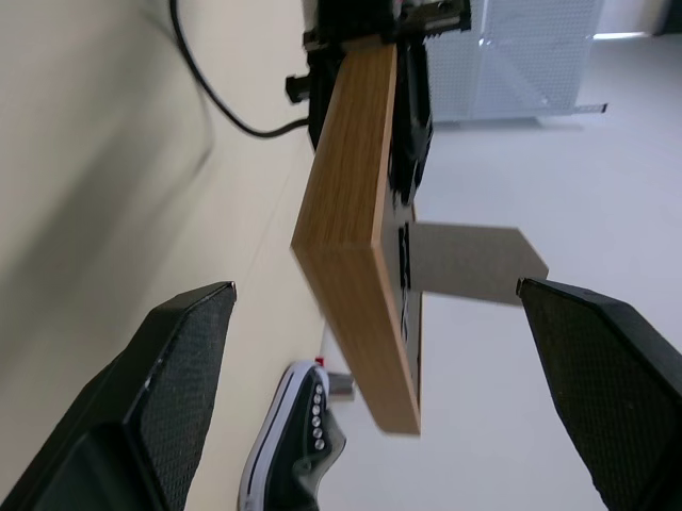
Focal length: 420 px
Looking through the camera, the spot at (161, 361) is about 6.4 cm away.
Of the spot at (387, 109) and the spot at (580, 311), the more distant from the viewpoint is the spot at (387, 109).
The distance from the camera to the spot at (323, 373) is 56.4 cm.
From where the picture was taken, the spot at (376, 284) is about 10.3 cm away.
The camera is separated from the spot at (317, 78) by 18.1 cm.
The depth at the spot at (339, 324) is 11.7 cm.
The distance separating the spot at (339, 324) and the spot at (323, 373) is roughly 46.8 cm.
